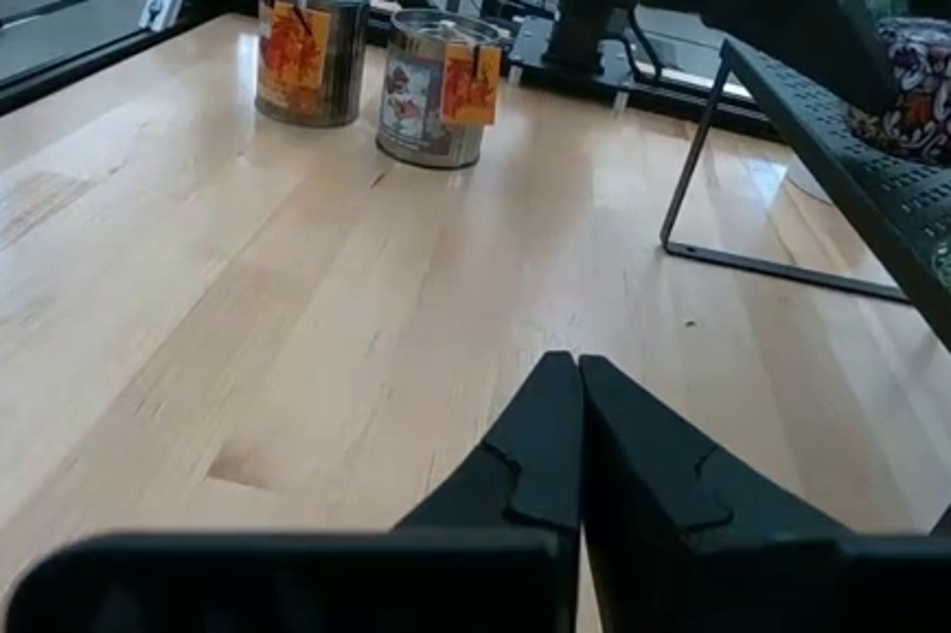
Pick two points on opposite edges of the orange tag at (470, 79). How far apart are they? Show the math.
Real span ≈ 4.9 cm
Edges: (468, 122), (473, 46)
Span in the image = sqrt((473 - 468)^2 + (122 - 46)^2) = 76 px
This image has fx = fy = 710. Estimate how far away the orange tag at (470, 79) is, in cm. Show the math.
Distance from the camera = focal length * real span / span in the image = 710 * 4.9 / 76 = 45.8 cm
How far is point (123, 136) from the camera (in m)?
0.428
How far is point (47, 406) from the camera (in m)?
0.255
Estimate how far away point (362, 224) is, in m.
0.406
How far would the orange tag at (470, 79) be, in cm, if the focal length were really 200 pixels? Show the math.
Distance from the camera = focal length * real span / span in the image = 200 * 4.9 / 76 = 12.9 cm
